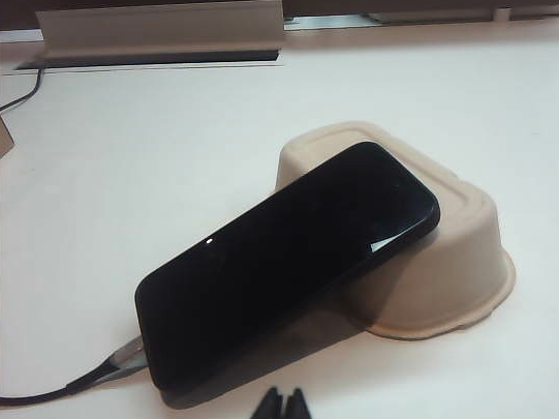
Q1. How long is it, the phone near 219,299?
A1. About 0.162 m.

